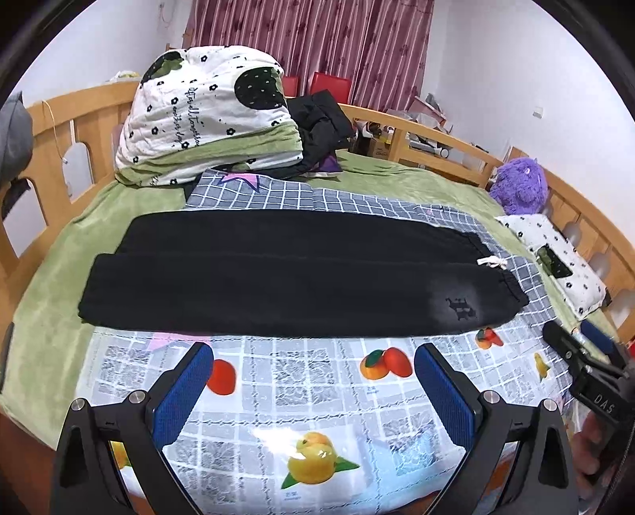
**Guess how far point x=155, y=167 is from the lens.
(1) 63 inches
(2) 24 inches
(3) 102 inches
(4) 39 inches**
2

**Check which of point x=303, y=299 and point x=255, y=247 is farther from the camera.
(1) point x=255, y=247
(2) point x=303, y=299**
1

**From where this photo was taken, how far away is point x=138, y=326?
(1) 6 inches
(2) 11 inches**
2

